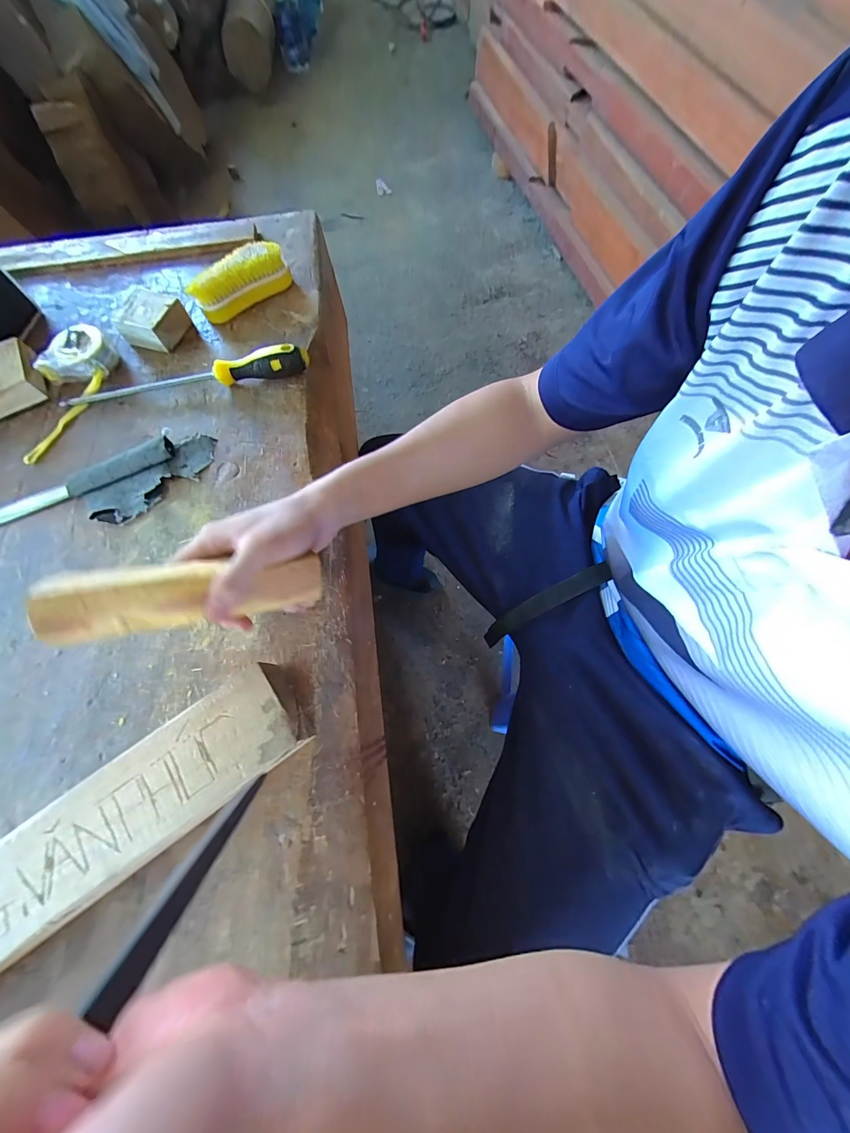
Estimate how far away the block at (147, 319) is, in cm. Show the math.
Opposite edges: (112, 320), (191, 320)
Physical size across the view ≈ 9.8 cm
Size in the image = 191 − 112 = 79 px
Focal length ≈ 380 px
Depth = focal length × physical size ÷ size in the image = 380 × 9.8 ÷ 79 = 47.1 cm
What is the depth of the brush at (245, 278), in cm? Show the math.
Opposite edges: (187, 295), (278, 245)
Physical size across the view ≈ 13.2 cm
Size in the image = √((278 − 187)² + (295 − 245)²) = 104 px
Depth = focal length × physical size ÷ size in the image = 380 × 13.2 ÷ 104 = 48.2 cm
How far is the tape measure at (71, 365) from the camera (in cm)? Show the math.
Opposite edges: (116, 353), (23, 462)
Physical size across the view ≈ 16.3 cm
Size in the image = √((116 − 23)² + (462 − 353)²) = 143 px
Depth = focal length × physical size ÷ size in the image = 380 × 16.3 ÷ 143 = 43.3 cm
